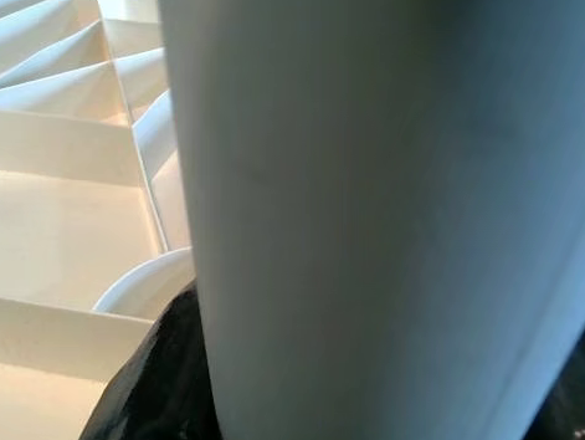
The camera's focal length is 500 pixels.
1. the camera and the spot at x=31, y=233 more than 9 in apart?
No.
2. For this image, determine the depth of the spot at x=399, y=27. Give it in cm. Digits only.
4.0
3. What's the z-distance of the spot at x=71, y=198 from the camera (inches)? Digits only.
7.3
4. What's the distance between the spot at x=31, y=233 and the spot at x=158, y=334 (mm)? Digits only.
126
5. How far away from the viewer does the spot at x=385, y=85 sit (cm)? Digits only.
4.2
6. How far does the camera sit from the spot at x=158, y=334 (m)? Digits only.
0.066
